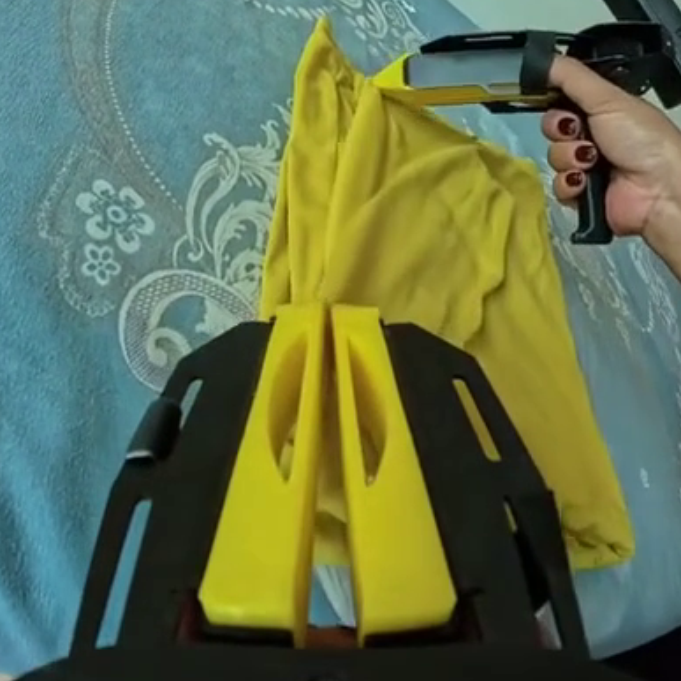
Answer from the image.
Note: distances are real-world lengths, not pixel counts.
Judging from the image, how far is the spot at pixel (303, 234) from the spot at pixel (328, 208)? 4.1 cm
depth from camera for the spot at pixel (161, 256) 28.1 cm
Estimate how far from the lens the spot at pixel (303, 234) is. 34.7 cm
Work out how far the spot at pixel (268, 62) is from the camera's viewpoint. 43.3 cm
Which is closer to where the photo was taken from, the spot at pixel (268, 71) or the spot at pixel (2, 393)? the spot at pixel (2, 393)
How far does the spot at pixel (87, 275) lie from the point of view of this shot? 24.4 cm
From where this photo was taken, how far away is the spot at pixel (328, 208)? 37.3 cm
Distance between the spot at pixel (2, 393) and the spot at pixel (161, 256) please 12.5 cm
